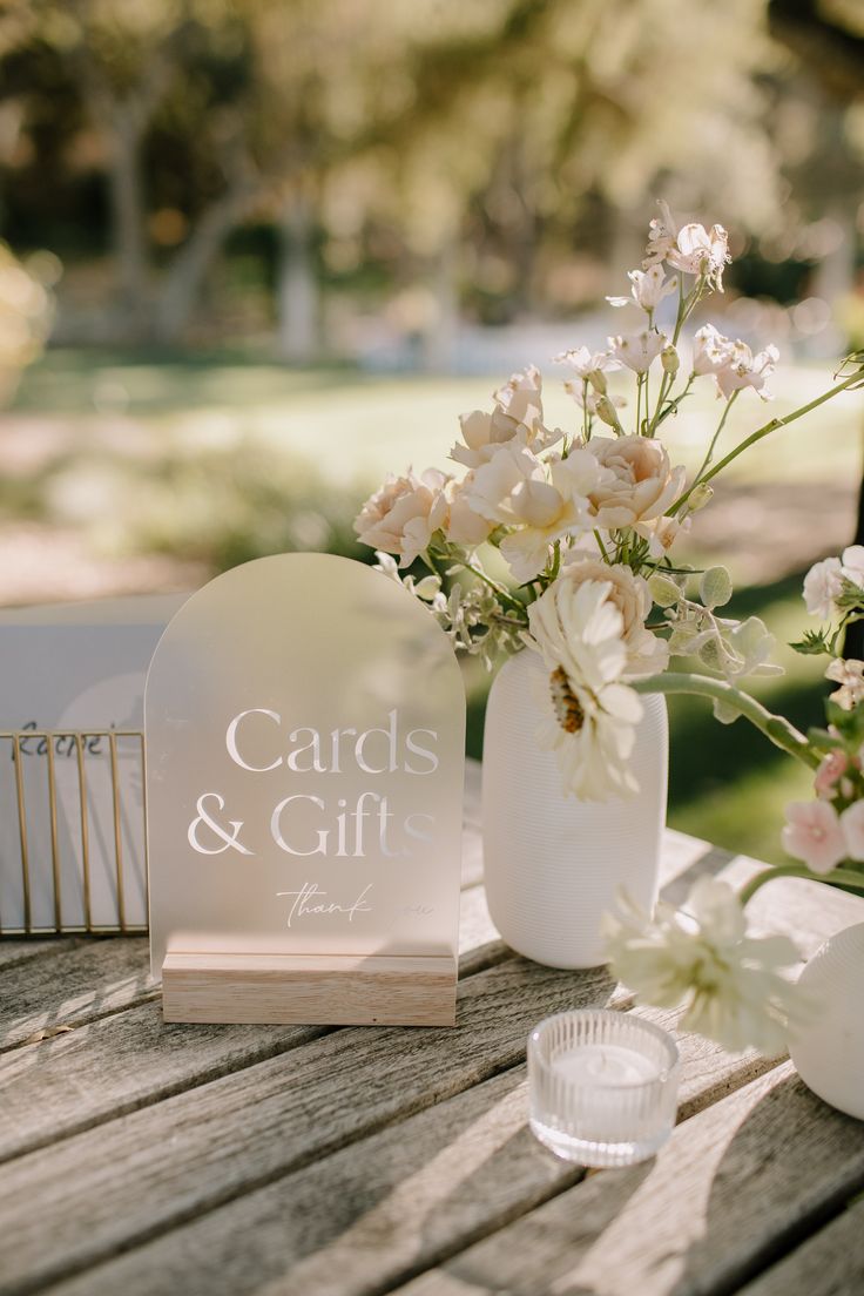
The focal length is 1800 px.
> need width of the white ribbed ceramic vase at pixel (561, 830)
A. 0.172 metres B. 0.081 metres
B
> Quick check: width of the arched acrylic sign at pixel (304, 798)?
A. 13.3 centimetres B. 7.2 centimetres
A
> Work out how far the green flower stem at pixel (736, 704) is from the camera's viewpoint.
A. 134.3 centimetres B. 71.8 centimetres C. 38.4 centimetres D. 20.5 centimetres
B
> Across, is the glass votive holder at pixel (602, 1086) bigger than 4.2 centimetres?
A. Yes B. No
A
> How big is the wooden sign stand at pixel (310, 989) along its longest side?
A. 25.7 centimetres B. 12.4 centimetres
B
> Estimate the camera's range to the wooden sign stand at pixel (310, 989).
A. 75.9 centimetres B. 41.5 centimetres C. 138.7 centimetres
A
